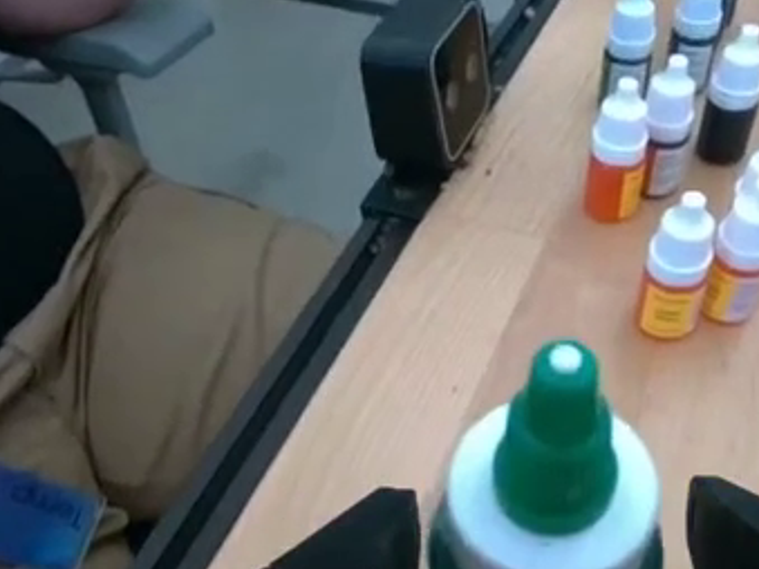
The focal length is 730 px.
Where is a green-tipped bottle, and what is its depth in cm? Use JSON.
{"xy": [545, 547], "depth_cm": 8.7}
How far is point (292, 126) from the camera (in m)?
1.599
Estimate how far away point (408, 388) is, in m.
0.216
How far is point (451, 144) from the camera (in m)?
0.256
